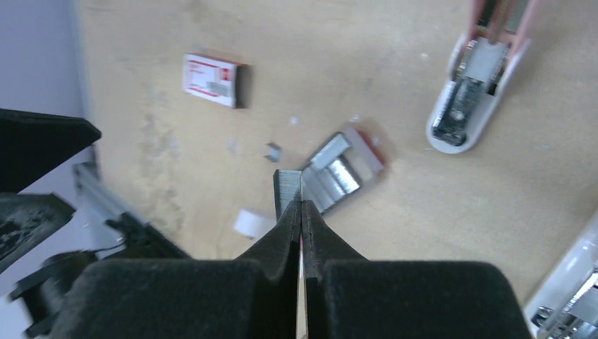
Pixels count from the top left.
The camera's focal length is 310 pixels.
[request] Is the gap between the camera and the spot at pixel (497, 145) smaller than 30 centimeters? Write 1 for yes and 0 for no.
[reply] 1
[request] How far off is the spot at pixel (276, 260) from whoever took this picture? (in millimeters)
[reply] Around 76 millimeters
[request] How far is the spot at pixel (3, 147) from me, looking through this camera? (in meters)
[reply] Around 0.158 meters
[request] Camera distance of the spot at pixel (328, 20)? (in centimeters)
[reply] Around 20.7 centimeters
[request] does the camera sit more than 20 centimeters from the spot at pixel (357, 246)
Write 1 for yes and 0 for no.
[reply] 1
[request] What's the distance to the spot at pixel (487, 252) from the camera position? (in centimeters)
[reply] Around 18.4 centimeters
